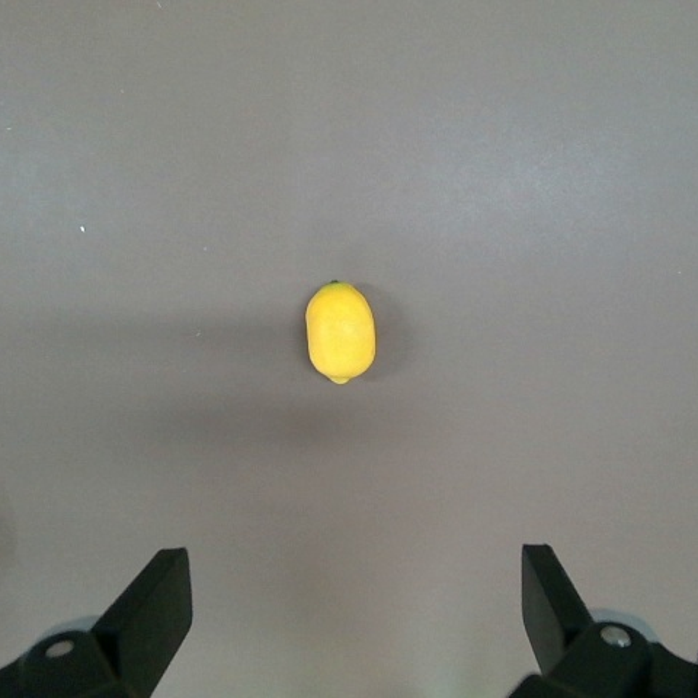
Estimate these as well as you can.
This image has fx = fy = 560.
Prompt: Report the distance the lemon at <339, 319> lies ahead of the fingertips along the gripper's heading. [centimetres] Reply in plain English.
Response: For the fingertips to be even with the lemon at <339, 319>, the arm must advance 32.5 cm.

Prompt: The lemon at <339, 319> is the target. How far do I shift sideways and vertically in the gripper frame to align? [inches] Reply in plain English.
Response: The sideways and vertical offset from the gripper's axis to the lemon at <339, 319> is 1.3 in left and 2.0 in up.

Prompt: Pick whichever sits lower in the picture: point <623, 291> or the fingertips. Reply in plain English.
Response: The fingertips are lower in the picture.

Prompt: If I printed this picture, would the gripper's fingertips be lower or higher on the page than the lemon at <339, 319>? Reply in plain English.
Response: In the picture, the gripper's fingertips appear lower than the lemon at <339, 319>.

